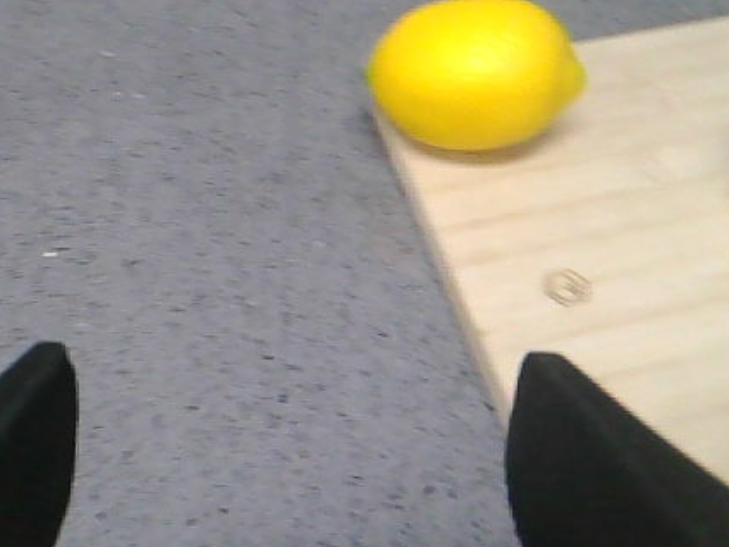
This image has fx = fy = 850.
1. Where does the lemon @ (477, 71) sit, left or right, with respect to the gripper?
The answer is right.
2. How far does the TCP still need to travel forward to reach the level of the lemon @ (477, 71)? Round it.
23 cm forward.
